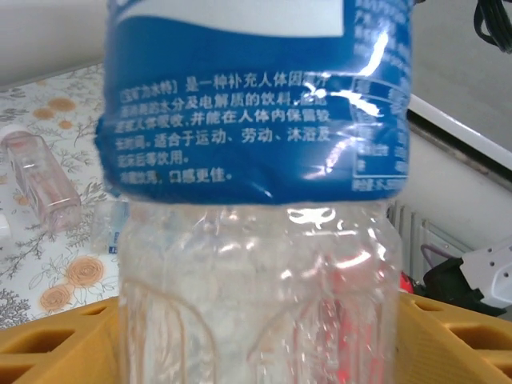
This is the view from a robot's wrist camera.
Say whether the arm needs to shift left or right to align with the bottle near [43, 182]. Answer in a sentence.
From the hand's current position, the bottle near [43, 182] is to the left.

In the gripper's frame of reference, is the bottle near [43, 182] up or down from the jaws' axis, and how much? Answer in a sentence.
The gripper's vertical error to the bottle near [43, 182], expressed in its own frame, is 71 millimeters down.

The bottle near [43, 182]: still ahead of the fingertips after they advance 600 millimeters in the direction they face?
No

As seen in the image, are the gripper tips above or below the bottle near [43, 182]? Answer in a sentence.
The gripper tips appear below the bottle near [43, 182] in the image.

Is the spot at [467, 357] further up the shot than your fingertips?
No.

